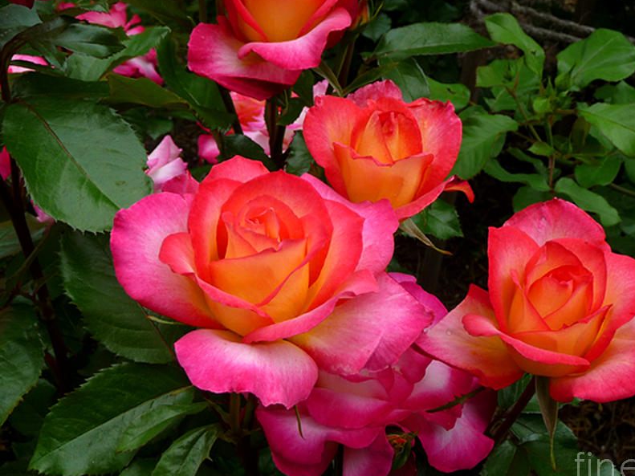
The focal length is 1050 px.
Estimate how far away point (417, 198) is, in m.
0.425
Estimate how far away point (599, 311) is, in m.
0.387
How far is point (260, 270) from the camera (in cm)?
36.5
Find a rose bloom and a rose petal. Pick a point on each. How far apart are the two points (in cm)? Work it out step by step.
Rose bloom: at (267, 279), depth ≈ 36.8 cm
Rose petal: at (247, 366), depth ≈ 36.1 cm
Gap across the image ≈ 3.0 cm
Depth gap = 36.8 - 36.1 = 0.7 cm
Straight-line distance = √(gap across the image² + depth gap²) = √(3.0² + 0.7²) = 3.1 cm
